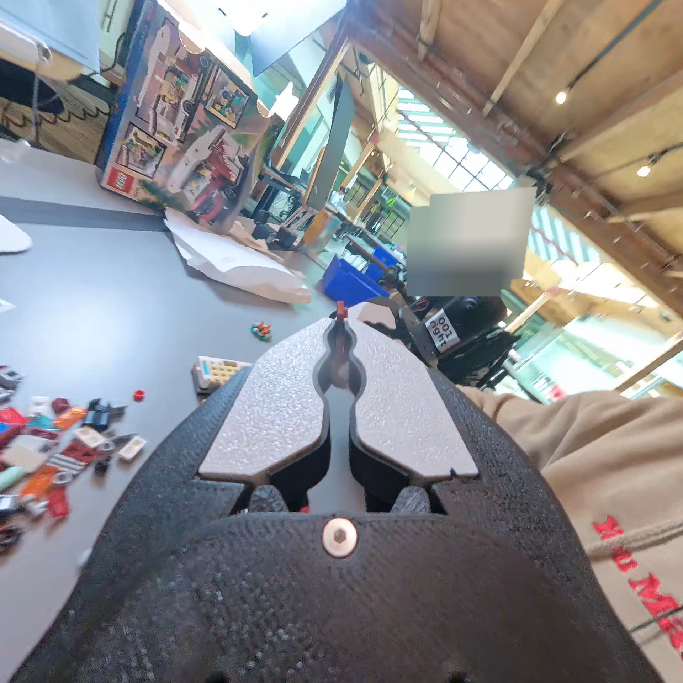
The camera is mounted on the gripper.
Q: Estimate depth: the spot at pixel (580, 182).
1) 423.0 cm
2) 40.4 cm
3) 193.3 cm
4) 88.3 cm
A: 1
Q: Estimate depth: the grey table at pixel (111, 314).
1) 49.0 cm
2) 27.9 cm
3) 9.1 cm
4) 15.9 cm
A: 2
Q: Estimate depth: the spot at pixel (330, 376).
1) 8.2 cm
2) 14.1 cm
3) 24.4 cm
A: 3
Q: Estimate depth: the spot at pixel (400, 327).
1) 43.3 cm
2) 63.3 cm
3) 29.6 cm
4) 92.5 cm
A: 3
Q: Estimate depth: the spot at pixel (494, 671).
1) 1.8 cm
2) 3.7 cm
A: 2
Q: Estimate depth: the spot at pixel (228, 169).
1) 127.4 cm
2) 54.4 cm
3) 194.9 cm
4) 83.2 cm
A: 2
